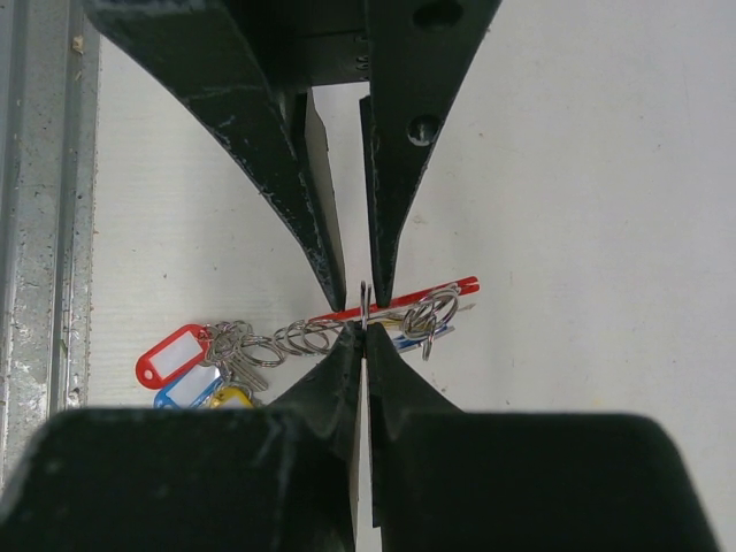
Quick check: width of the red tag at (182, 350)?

0.9 inches

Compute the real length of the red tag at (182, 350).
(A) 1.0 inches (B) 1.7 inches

(B) 1.7 inches

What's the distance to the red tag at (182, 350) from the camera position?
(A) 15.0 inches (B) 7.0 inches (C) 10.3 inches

(C) 10.3 inches

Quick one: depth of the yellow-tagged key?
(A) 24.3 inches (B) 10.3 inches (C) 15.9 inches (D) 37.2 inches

(B) 10.3 inches

